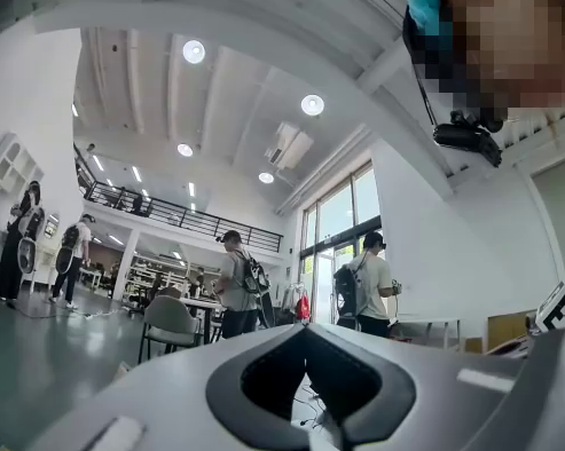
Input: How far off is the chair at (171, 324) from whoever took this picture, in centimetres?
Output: About 113.1 centimetres.
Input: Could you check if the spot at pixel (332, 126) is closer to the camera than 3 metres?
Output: No
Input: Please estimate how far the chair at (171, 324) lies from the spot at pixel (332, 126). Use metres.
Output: I'd say 5.601 metres.
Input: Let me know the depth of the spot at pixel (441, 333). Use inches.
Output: Close to 51.7 inches.
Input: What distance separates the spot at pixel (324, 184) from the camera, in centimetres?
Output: Maybe 536.2 centimetres.
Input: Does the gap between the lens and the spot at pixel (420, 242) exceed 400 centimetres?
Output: No
